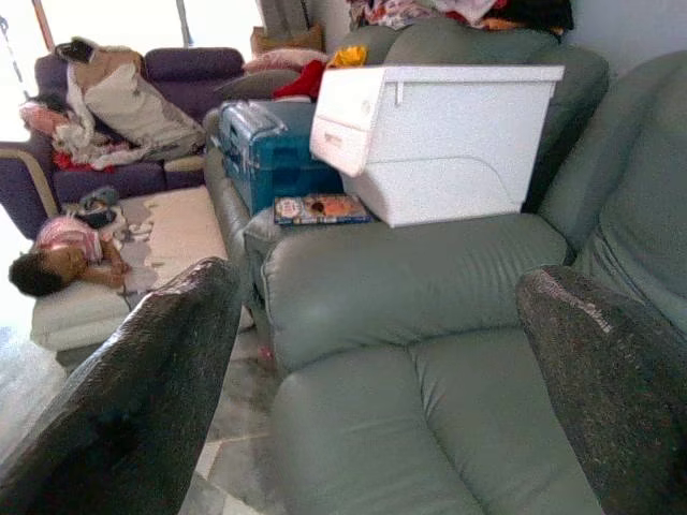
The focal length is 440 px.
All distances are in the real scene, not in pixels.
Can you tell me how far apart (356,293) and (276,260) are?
0.548ft

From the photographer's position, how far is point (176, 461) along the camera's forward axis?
0.067m

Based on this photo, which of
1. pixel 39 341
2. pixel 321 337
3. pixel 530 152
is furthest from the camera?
pixel 39 341

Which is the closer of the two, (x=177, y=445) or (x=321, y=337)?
(x=177, y=445)

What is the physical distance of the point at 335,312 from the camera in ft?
2.408

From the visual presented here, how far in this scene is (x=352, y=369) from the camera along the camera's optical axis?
0.727 metres

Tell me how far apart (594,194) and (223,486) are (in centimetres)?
102.5

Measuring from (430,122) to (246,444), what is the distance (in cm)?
88.6

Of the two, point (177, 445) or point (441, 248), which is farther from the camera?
point (441, 248)

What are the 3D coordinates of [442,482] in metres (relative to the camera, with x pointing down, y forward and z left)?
(0.309, 0.571, -0.133)

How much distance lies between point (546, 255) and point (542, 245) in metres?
0.025

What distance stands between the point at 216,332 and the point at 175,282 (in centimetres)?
1.6

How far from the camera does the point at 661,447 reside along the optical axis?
0.061m

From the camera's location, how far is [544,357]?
0.090 metres

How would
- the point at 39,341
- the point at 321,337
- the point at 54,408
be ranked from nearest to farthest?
the point at 54,408 < the point at 321,337 < the point at 39,341

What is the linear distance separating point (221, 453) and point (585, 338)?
3.836ft

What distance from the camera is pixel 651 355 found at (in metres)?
0.063

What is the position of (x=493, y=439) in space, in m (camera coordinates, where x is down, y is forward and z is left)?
(0.276, 0.626, -0.219)

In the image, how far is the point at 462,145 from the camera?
852mm

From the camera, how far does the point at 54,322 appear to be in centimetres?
123.3

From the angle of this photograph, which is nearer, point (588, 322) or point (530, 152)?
point (588, 322)

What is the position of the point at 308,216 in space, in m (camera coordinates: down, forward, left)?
(-0.067, 0.897, 0.069)

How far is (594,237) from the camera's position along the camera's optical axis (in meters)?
0.827
